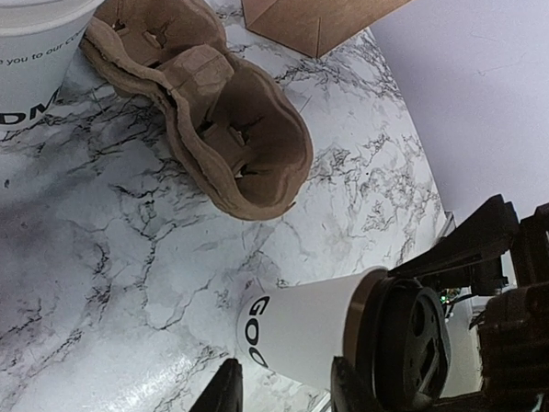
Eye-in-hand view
Measured from the camera, the closer of the spot at pixel (405, 336) and the spot at pixel (256, 44) is the spot at pixel (405, 336).
The camera is separated from the spot at pixel (230, 108) by 240 mm.
In camera coordinates, the spot at pixel (133, 67) has a depth of 152 mm.
The distance from the camera to the spot at pixel (417, 314) is 143 mm.
When the spot at pixel (373, 184) and the spot at pixel (397, 42) are compared by distance to the camera, the closer is the spot at pixel (373, 184).
